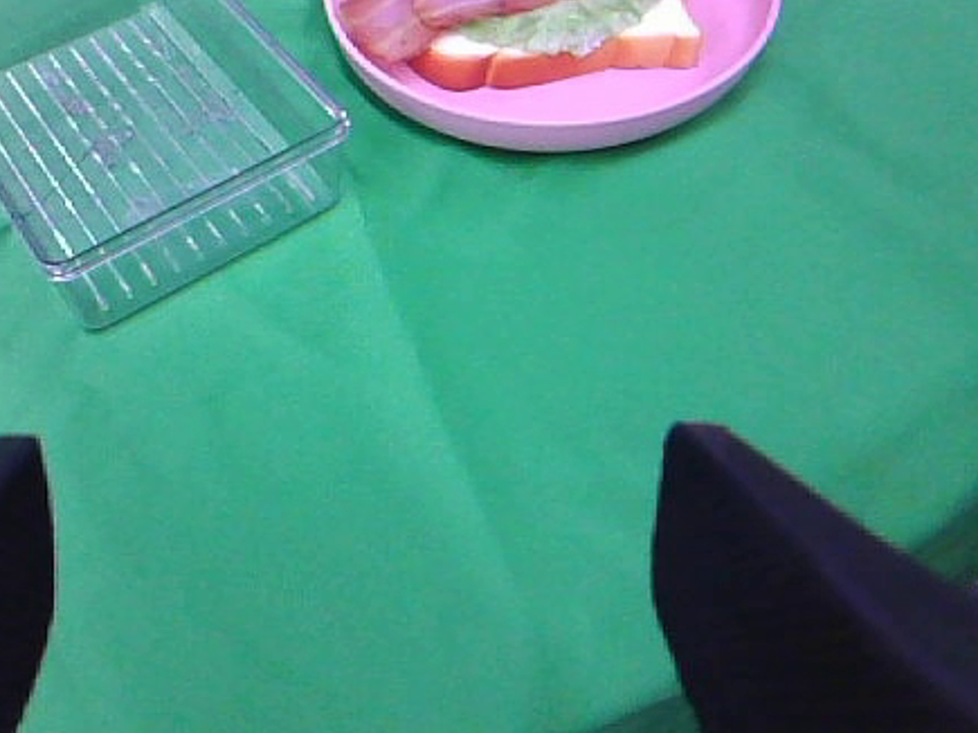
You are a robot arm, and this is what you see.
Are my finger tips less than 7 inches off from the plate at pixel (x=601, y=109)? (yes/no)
no
